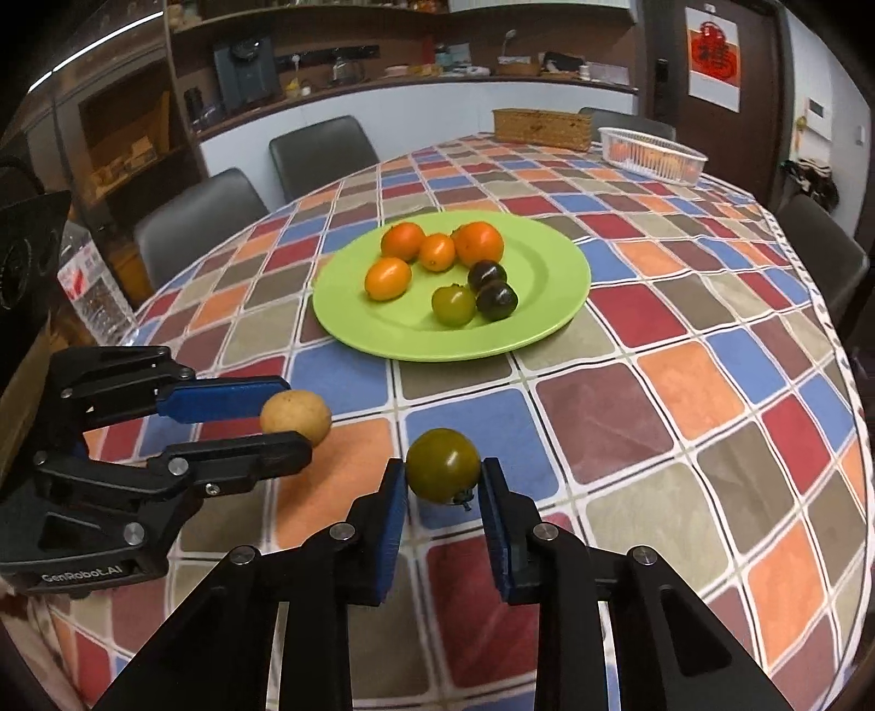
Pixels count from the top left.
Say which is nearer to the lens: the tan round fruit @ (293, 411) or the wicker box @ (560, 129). The tan round fruit
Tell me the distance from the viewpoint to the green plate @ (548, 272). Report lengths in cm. Approximately 24.7 cm
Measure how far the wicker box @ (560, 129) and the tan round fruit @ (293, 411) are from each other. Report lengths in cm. Approximately 88.5 cm
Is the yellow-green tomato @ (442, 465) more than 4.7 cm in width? No
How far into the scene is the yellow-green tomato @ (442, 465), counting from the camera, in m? Approximately 0.112 m
